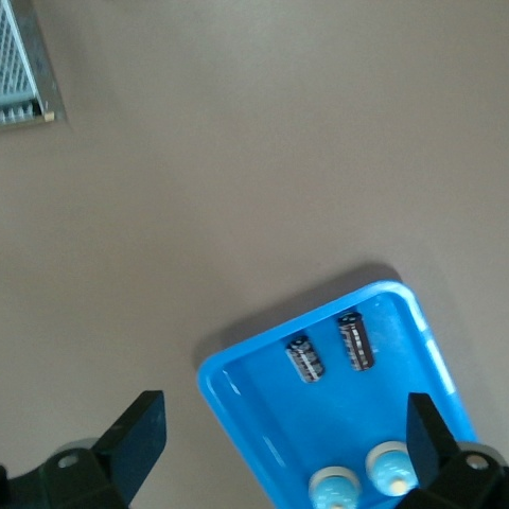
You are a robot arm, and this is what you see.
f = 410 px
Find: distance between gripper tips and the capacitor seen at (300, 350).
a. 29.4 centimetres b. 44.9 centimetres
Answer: a
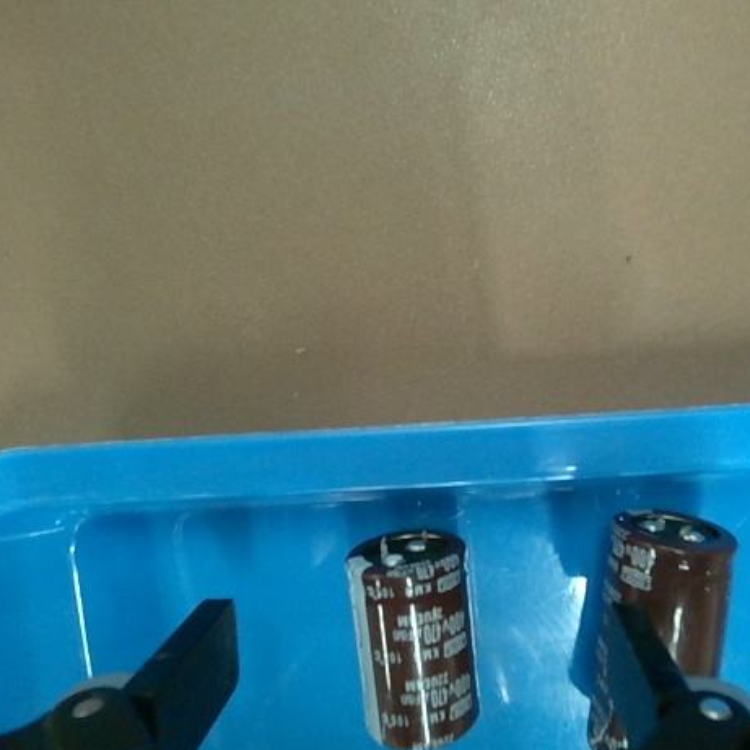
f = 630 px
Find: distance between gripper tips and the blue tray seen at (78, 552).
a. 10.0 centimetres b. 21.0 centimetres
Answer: a
